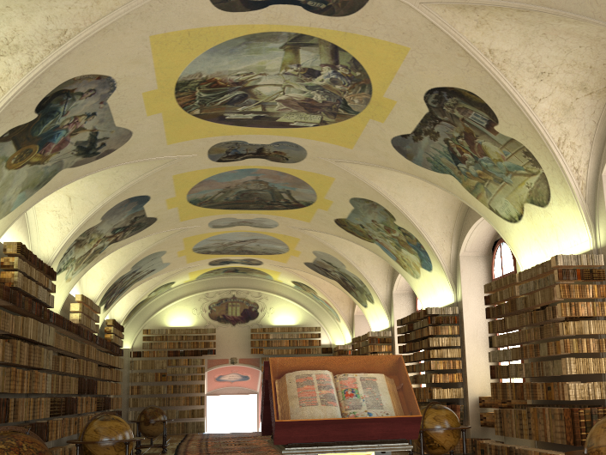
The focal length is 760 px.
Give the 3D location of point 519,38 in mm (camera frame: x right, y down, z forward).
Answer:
(3355, -2924, 11639)

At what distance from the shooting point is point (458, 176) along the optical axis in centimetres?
1637

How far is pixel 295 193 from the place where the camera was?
73.2 ft

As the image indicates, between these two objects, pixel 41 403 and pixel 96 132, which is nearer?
pixel 96 132

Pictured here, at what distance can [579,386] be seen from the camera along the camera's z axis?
12.3 meters

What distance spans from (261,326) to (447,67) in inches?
1032

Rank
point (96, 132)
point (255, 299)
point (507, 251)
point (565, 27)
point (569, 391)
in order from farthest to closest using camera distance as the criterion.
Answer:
point (255, 299)
point (507, 251)
point (96, 132)
point (569, 391)
point (565, 27)

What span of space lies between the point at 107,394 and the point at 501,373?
18.2 metres

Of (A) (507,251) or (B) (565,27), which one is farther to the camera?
(A) (507,251)

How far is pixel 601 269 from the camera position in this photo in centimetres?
1275

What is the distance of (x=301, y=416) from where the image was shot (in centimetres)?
632

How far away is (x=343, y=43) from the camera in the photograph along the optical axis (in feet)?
42.2

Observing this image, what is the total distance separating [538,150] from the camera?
43.8 feet

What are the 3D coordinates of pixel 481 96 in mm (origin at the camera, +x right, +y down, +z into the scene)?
(3104, -2275, 13119)

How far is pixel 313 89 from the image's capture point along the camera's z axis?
14.9m

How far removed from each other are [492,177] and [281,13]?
585 centimetres

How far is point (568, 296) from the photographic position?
12.6m

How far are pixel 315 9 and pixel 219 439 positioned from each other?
20663 mm

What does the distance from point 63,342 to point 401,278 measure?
1251 cm

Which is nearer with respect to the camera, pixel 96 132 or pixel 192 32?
pixel 192 32

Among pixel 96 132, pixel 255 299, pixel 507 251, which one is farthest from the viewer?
pixel 255 299

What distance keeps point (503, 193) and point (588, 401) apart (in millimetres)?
4452

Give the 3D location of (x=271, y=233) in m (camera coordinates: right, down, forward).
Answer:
(-1.16, 0.24, 28.01)
